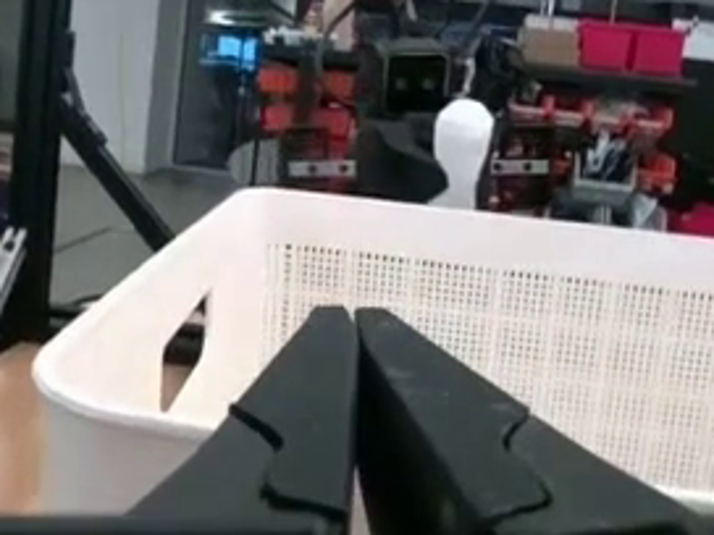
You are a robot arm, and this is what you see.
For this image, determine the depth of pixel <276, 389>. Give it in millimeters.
80 millimeters

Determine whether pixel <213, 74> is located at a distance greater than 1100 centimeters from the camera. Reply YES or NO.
NO

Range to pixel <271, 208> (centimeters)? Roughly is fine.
41 centimeters

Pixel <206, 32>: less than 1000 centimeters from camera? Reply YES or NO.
YES

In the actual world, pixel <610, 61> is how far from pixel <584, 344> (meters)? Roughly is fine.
1.91 meters

